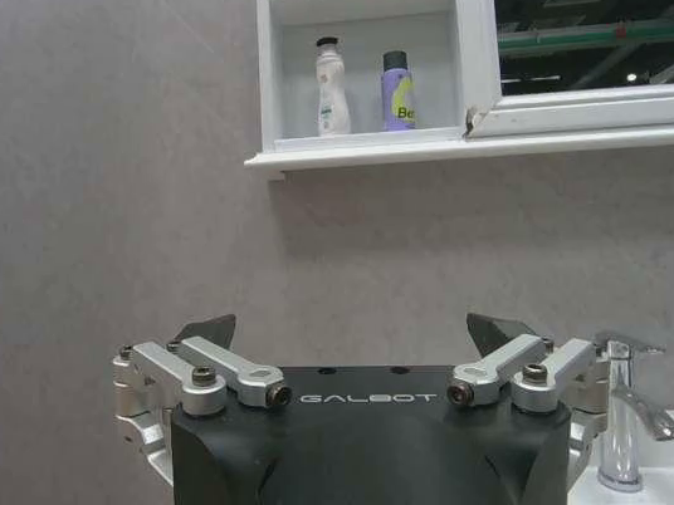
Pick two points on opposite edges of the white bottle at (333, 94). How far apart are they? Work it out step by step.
Real size ≈ 13.5 cm
Edges: (332, 36), (334, 133)
Apparent size = sqrt((334 - 332)^2 + (133 - 36)^2) = 97 px
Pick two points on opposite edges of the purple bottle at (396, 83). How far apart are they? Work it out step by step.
Real size ≈ 10.9 cm
Edges: (394, 52), (400, 129)
Apparent size = sqrt((400 - 394)^2 + (129 - 52)^2) = 77 px
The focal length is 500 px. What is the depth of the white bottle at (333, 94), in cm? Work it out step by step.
Distance = focal length * real size / apparent size = 500 * 13.5 / 97 = 69.6 cm
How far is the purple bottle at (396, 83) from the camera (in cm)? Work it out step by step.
Distance = focal length * real size / apparent size = 500 * 10.9 / 77 = 70.8 cm
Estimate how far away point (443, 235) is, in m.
0.730
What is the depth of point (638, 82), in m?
0.648
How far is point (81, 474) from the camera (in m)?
0.785
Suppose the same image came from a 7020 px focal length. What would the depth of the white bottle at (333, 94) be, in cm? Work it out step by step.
Distance = focal length * real size / apparent size = 7020 * 13.5 / 97 = 977.0 cm
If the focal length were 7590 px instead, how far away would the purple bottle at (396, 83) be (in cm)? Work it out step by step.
Distance = focal length * real size / apparent size = 7590 * 10.9 / 77 = 1074.4 cm
